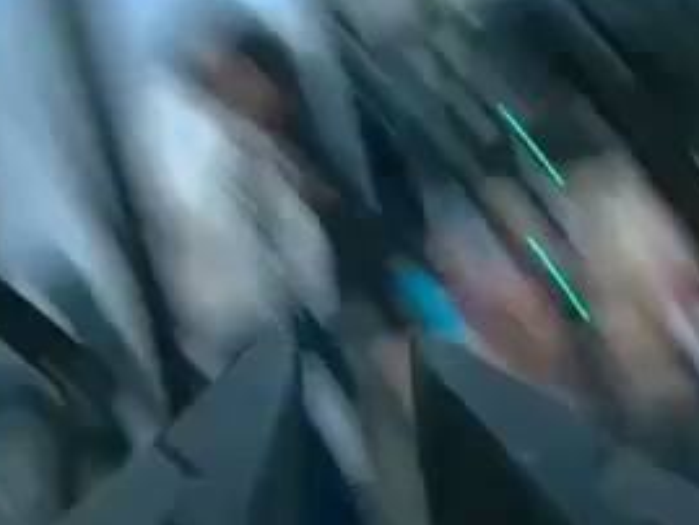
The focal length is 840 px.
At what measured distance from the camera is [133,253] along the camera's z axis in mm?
600

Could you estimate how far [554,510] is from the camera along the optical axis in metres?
0.068

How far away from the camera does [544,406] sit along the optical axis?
0.283 feet

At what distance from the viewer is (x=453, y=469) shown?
9.2 centimetres

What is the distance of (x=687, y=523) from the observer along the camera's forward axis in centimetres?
6.5

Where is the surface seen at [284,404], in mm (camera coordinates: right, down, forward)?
(-7, 14, 84)

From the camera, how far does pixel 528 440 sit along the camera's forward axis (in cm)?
7.9

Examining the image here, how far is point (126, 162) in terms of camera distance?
1.941 ft

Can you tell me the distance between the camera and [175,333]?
619 millimetres

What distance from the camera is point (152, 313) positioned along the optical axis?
2.009ft
